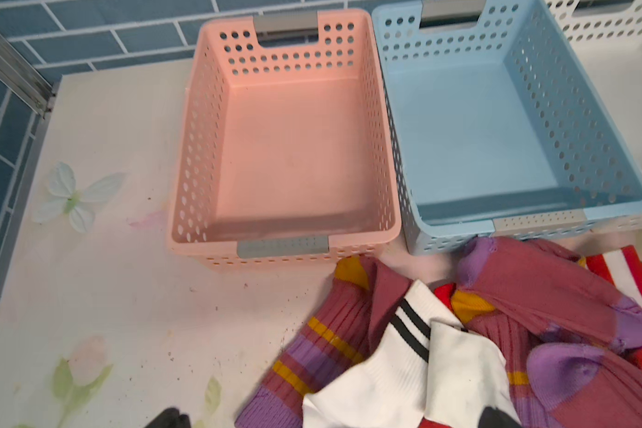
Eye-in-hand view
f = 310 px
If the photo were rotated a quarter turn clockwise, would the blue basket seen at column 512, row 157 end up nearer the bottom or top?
bottom

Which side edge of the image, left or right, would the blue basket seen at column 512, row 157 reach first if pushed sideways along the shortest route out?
right

